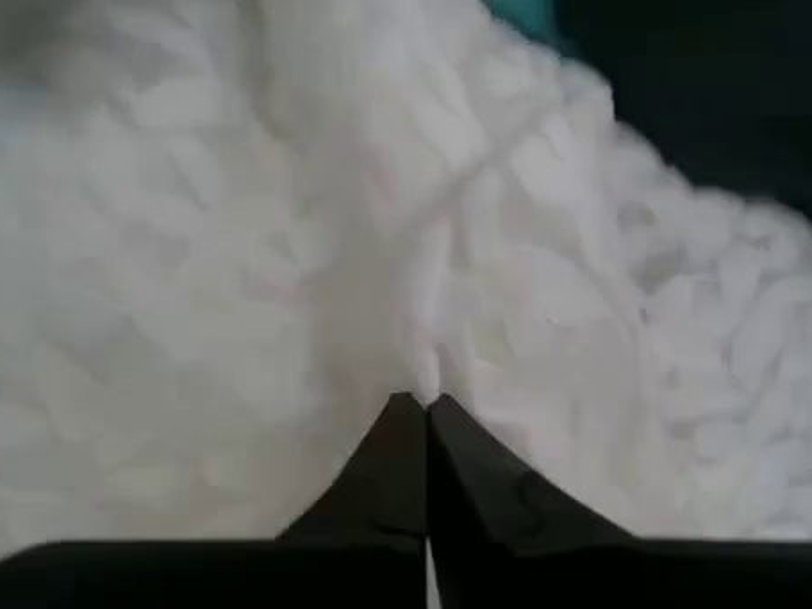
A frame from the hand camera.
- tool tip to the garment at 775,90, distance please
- The fingertips are 13.7 centimetres from the garment at 775,90.
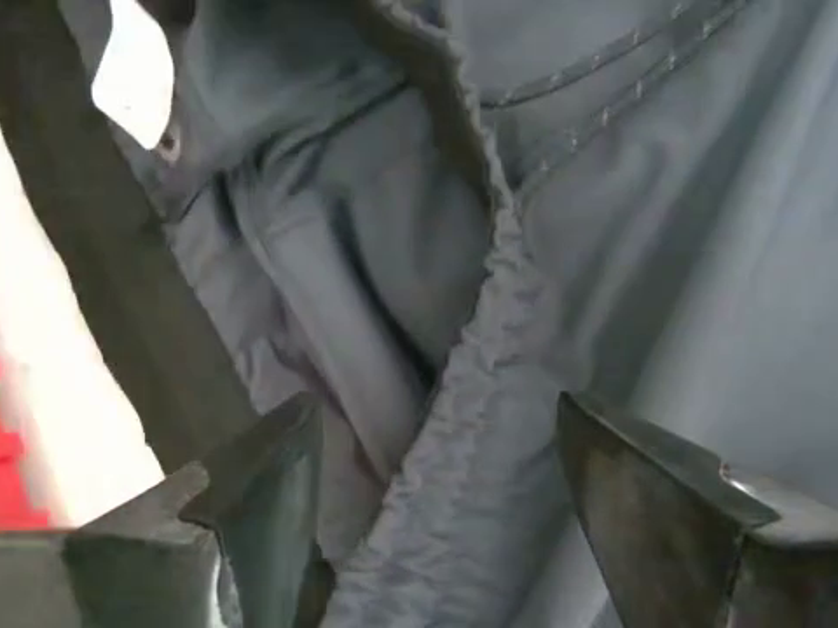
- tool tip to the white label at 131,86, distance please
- The fingertips are 18.6 centimetres from the white label at 131,86.
